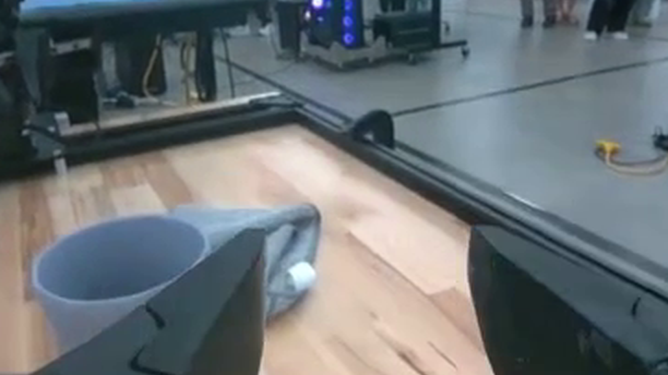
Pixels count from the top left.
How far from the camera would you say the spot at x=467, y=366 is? 37.1 cm
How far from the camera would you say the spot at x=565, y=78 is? 428.4 cm
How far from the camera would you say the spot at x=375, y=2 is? 497.7 cm
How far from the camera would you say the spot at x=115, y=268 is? 34.7 cm
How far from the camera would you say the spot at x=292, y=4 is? 511.9 cm
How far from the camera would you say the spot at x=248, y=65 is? 506.7 cm
